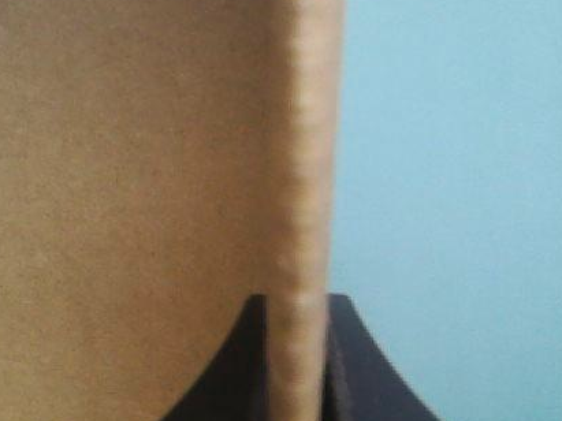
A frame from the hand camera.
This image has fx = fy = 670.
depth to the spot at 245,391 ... 0.087 m
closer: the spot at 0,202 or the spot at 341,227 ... the spot at 0,202
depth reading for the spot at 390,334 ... 0.359 m
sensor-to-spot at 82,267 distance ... 0.185 m
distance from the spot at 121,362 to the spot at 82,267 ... 0.030 m
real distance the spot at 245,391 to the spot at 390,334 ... 0.282 m
